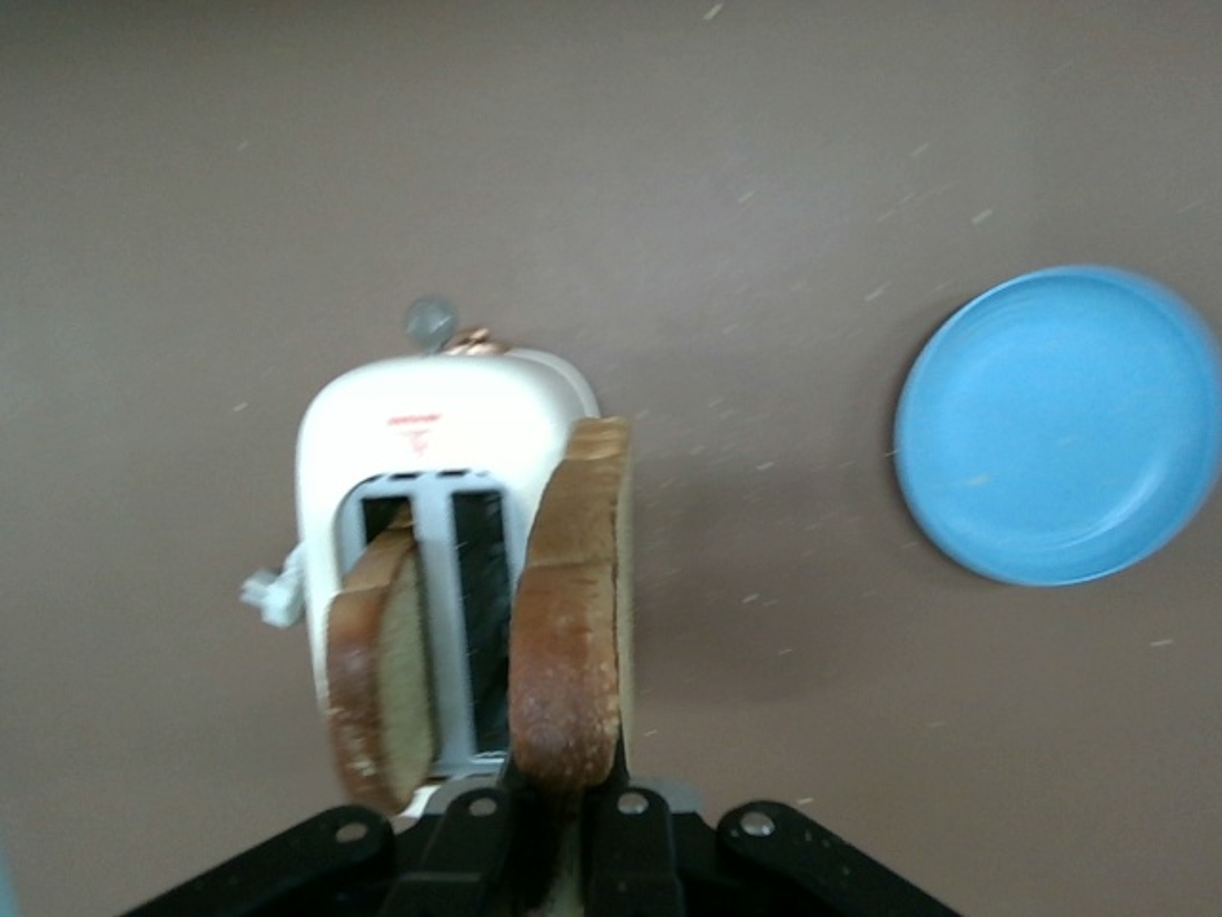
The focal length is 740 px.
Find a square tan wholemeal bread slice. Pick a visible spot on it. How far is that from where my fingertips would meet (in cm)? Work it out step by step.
Where the fingertips would meet: at (571, 746), depth ≈ 16.4 cm
Square tan wholemeal bread slice: at (569, 616), depth ≈ 12.8 cm
Ahead = object depth - fingertip depth = 12.8 - 16.4 = -3.6 cm
Right of the fingertips ≈ 0.2 cm
Down from the fingertips ≈ -3.6 cm
Total distance = √(ahead² + right² + down²) = √((-3.6)² + 0.2² + (-3.6)²) = 5.1 cm
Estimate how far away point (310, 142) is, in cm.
46.2
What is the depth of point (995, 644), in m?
0.50
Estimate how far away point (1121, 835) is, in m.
0.52
